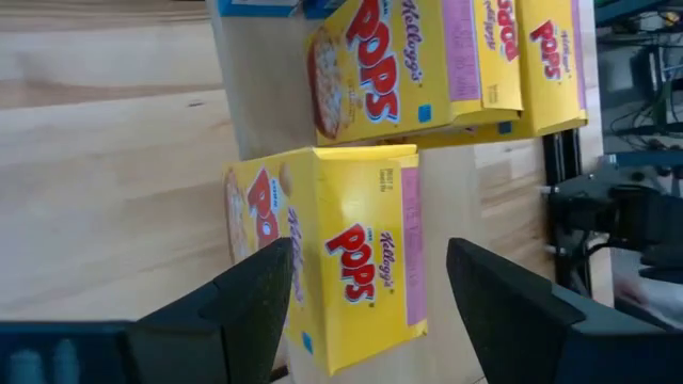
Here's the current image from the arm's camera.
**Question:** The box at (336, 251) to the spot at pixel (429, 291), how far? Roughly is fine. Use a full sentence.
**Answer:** Measured point to point, the box at (336, 251) and the spot at pixel (429, 291) are 21 cm apart.

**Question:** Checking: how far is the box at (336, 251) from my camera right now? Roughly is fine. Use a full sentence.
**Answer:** The box at (336, 251) appears at a camera distance of 11 cm.

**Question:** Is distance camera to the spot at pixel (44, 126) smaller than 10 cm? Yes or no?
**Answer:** no

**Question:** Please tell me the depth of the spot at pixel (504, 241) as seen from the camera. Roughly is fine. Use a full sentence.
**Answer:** The spot at pixel (504, 241) is at a depth of 55 cm.

